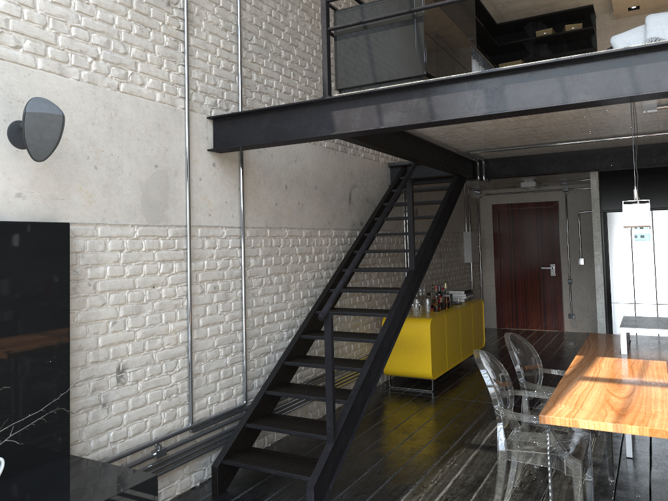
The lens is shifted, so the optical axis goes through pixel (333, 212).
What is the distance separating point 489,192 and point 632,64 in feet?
25.4

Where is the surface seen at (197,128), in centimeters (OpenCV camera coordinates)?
(-94, -58, 399)

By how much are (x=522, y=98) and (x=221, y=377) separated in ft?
8.96

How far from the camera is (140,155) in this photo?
3529mm

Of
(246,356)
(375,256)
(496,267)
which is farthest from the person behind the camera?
(496,267)

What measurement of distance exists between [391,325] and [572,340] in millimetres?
5607

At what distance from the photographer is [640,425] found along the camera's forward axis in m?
2.59

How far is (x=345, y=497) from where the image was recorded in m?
3.60

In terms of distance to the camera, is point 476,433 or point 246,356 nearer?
point 246,356

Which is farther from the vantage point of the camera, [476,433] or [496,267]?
[496,267]

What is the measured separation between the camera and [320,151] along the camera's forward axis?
5487 millimetres

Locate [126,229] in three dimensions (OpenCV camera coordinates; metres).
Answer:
(-1.23, 0.10, 3.41)

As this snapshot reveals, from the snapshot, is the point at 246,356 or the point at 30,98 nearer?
the point at 30,98

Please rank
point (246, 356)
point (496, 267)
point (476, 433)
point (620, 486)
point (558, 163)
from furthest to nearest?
point (496, 267) → point (558, 163) → point (476, 433) → point (246, 356) → point (620, 486)

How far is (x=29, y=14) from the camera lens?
9.62 feet

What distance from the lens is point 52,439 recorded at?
2831 mm

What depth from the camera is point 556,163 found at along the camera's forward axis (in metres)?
6.04

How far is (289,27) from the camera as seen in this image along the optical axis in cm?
512

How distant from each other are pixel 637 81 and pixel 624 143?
3018 millimetres

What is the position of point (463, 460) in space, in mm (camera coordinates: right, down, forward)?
(930, 1780, 4144)

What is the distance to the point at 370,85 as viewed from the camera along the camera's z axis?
3.59 meters

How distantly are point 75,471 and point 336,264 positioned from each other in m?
3.31

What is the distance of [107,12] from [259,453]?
293 centimetres
